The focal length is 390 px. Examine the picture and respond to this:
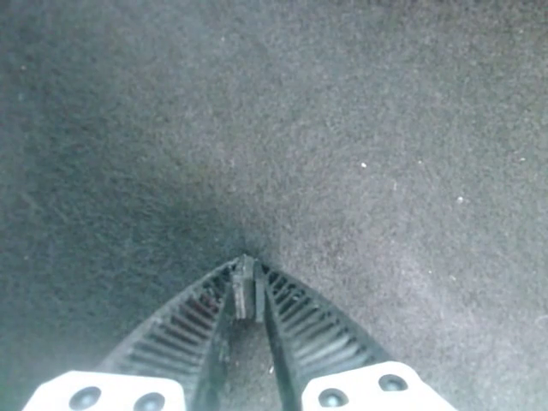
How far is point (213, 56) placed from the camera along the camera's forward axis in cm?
12.3

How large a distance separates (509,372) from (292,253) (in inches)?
3.29

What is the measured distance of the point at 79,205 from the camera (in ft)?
0.405

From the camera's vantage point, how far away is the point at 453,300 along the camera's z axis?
0.446 feet

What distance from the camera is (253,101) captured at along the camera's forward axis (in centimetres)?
12.6

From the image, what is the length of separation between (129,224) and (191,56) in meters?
0.057

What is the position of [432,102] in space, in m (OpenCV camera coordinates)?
(0.050, -0.035, 0.130)

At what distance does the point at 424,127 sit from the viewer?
0.131 m

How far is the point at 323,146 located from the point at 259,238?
0.123 ft

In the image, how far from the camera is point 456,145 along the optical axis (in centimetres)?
13.2

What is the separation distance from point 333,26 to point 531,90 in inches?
2.54

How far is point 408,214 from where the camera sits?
133 mm

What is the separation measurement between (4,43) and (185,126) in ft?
0.195

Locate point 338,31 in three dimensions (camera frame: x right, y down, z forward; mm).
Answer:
(18, -57, 126)

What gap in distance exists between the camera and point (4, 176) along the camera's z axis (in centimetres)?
12.0

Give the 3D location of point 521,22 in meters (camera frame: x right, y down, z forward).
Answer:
(0.072, -0.055, 0.117)

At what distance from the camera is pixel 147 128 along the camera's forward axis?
123 millimetres

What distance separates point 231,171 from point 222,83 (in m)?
0.028
